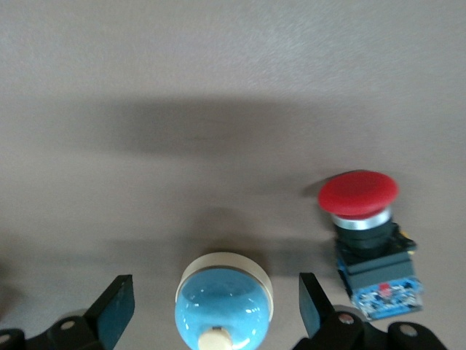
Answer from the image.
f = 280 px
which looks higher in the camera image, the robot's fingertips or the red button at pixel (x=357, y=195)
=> The red button at pixel (x=357, y=195)
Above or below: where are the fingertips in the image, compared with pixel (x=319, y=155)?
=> Below
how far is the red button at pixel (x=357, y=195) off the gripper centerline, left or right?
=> Right 6.9 centimetres
